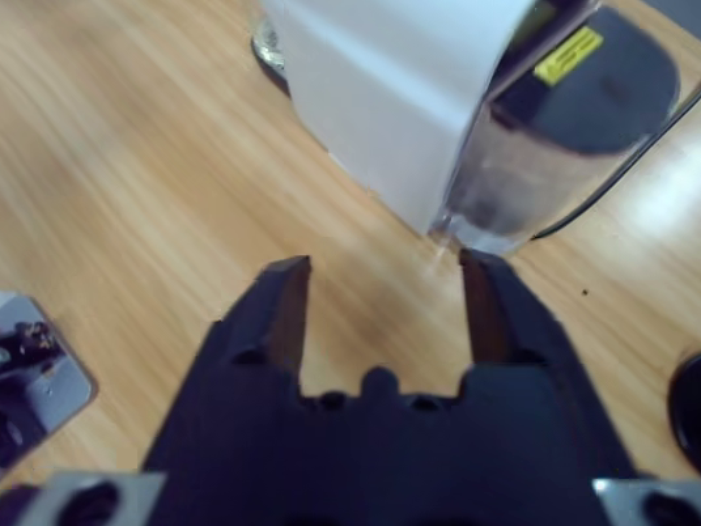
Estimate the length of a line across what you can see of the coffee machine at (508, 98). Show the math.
Actual size ≈ 27.6 cm
Edges: (292, 98), (675, 98)
Size in the image = 675 - 292 = 383 px
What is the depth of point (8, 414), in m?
0.266
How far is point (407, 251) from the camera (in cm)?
34.2
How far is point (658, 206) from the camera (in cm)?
36.8
